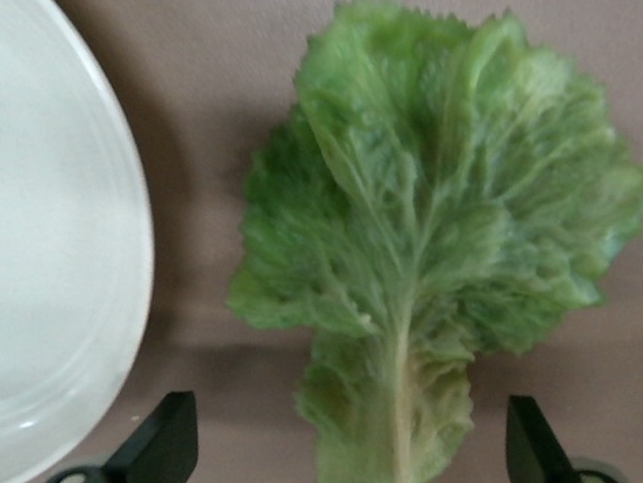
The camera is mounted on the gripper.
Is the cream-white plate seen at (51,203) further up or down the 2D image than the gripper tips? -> The cream-white plate seen at (51,203) is further up in the 2D image.
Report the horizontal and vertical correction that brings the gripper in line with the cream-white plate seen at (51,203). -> Roughly 3.8 inches left and 2.5 inches up.
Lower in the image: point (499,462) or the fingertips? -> Point (499,462) is lower in the image.
